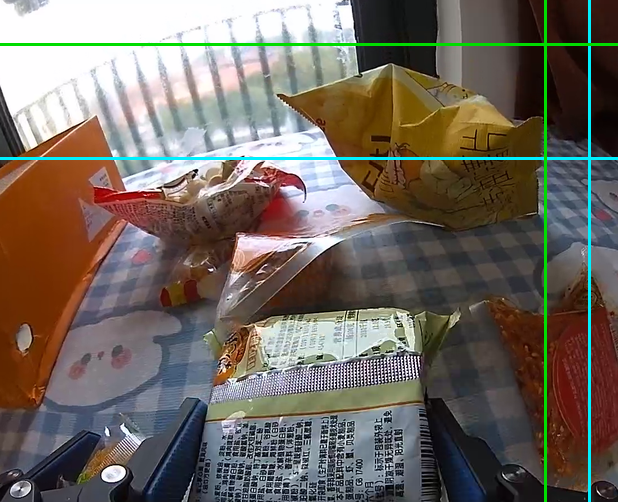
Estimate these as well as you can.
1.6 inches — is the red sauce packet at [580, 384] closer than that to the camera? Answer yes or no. No
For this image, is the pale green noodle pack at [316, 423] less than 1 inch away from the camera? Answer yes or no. No
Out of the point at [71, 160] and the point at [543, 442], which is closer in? That would be the point at [543, 442].
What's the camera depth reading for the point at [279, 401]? The camera is 3.7 inches from the point at [279, 401].
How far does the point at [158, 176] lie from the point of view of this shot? 15.6 inches.
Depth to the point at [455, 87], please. Approximately 7.2 inches.
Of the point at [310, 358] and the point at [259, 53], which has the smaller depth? Closer: the point at [310, 358]
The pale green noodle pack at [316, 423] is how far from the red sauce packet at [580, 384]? That's roughly 4.4 inches.
